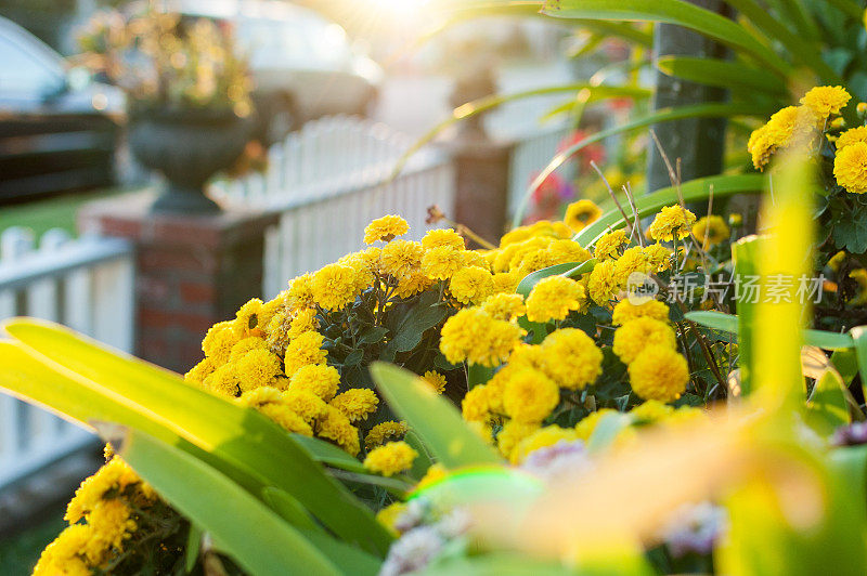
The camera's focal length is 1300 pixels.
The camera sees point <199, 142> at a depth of 4.90 m.
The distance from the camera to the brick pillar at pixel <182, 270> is 4.77 m.
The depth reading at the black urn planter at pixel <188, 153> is 4.87 m.
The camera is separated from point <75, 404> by 2.18 m.
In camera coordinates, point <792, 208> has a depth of 1.90 m.
